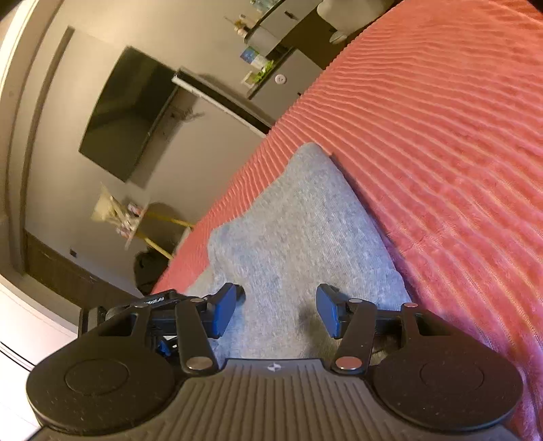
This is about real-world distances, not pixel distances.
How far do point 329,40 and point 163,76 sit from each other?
1.174 m

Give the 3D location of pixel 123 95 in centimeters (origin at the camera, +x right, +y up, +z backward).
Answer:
(-116.1, 103.5, -147.1)

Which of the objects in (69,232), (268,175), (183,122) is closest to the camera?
(268,175)

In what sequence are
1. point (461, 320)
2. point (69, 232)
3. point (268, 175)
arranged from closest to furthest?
point (461, 320) < point (268, 175) < point (69, 232)

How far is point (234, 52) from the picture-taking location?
1.431 m

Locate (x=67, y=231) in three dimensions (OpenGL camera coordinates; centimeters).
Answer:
(-242.6, -0.4, -219.8)

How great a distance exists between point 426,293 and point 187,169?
2131mm

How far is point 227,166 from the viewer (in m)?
2.026

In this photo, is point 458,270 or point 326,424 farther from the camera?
point 458,270

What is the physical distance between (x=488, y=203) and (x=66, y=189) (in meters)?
2.927

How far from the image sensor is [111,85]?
4.585 ft

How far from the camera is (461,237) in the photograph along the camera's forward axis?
13.4cm

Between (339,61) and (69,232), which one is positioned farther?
(69,232)

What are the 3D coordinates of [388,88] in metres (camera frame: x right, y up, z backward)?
(0.148, 0.186, -0.268)

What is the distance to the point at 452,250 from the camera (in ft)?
0.446

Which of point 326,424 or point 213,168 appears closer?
point 326,424

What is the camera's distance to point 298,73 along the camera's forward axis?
4.012 ft

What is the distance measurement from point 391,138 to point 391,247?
12.4 centimetres

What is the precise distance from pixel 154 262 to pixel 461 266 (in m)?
2.423

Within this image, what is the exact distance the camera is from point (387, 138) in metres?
0.234

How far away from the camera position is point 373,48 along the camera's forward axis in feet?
1.179

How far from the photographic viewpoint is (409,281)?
0.154m

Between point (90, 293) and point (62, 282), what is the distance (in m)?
0.507
